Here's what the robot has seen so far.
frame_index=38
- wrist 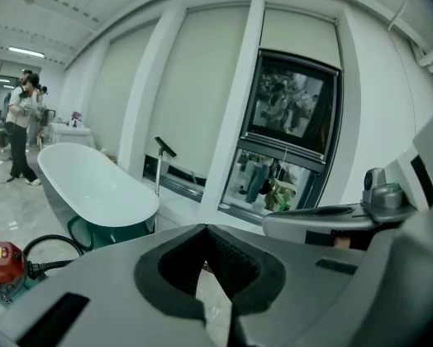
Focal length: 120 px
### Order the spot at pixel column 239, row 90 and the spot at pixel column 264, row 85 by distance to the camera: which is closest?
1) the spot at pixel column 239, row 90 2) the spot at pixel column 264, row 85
1

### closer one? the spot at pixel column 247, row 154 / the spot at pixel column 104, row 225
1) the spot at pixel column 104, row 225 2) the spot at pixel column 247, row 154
1

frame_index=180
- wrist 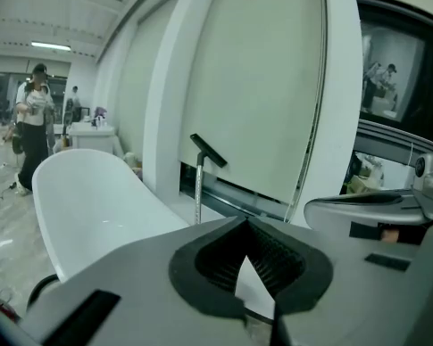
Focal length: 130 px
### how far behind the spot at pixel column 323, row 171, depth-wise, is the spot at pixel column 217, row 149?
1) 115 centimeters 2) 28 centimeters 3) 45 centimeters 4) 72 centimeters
3

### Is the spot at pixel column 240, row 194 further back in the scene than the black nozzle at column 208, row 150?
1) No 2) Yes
2

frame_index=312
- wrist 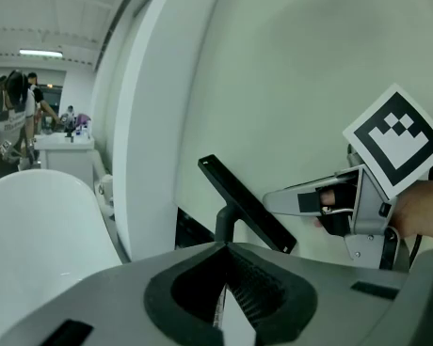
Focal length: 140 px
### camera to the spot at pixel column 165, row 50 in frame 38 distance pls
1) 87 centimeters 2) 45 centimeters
1

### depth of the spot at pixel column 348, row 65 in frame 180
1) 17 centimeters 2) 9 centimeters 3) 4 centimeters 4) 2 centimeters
1

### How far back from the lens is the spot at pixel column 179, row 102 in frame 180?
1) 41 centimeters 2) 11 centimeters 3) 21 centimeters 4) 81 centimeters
4

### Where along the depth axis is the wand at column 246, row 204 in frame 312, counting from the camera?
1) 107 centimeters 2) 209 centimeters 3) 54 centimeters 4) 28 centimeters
4

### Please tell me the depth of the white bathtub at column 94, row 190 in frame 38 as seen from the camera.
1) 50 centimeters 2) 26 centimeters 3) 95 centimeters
3

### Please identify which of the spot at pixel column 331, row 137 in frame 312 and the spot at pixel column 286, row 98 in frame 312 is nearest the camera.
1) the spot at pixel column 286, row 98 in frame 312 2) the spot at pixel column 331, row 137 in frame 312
2

